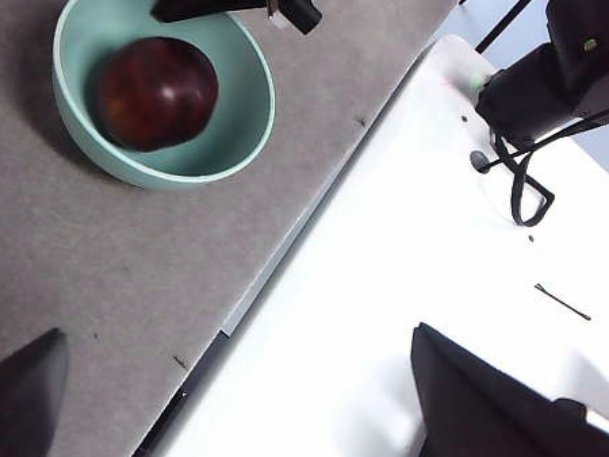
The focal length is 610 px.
finger alignment to the teal bowl at (106, 15) (inches) = left 3.0 / up 1.8
fingertip approach offset of the teal bowl at (106, 15) (inches) = 9.8
